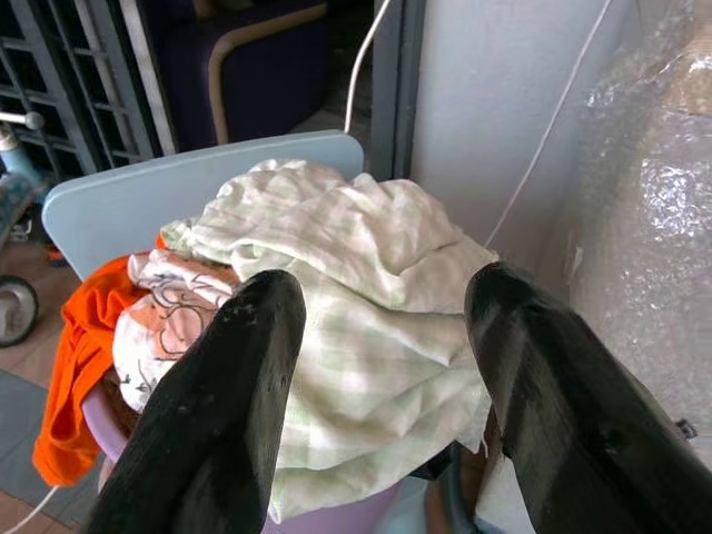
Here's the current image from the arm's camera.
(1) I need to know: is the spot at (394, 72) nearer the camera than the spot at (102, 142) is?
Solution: yep
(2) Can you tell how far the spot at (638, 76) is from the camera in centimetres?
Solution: The distance between the lens and the spot at (638, 76) is 30.4 cm.
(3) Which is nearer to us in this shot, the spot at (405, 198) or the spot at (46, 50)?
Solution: Checking the spot at (405, 198) against the spot at (46, 50), the one with less depth is the spot at (405, 198).
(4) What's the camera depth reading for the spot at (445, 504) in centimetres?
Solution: The camera is separated from the spot at (445, 504) by 80.3 cm.
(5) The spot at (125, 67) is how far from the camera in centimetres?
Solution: The range from the camera to the spot at (125, 67) is 105.5 cm.
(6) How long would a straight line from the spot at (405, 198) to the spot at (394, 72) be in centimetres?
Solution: The vector from the spot at (405, 198) to the spot at (394, 72) has a length of 57.3 cm.
